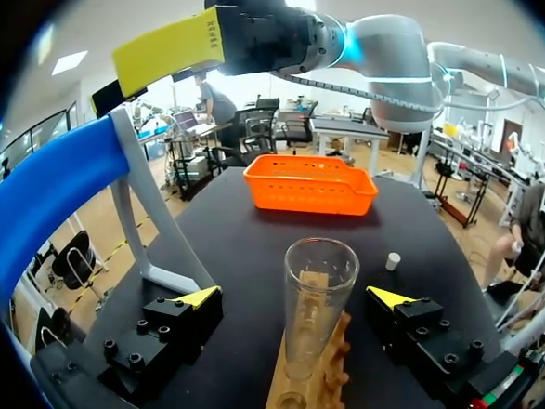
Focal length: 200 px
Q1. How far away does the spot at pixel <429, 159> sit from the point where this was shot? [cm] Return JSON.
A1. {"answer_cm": 356.3}

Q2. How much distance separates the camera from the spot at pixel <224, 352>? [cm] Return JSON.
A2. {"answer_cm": 19.1}

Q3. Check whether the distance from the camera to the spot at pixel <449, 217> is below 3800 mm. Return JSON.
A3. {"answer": true}

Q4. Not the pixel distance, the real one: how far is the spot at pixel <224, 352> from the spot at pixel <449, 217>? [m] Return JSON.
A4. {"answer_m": 2.537}

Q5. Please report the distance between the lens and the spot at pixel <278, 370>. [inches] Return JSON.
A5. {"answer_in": 4.7}

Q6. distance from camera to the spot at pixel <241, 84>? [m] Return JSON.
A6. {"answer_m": 4.507}

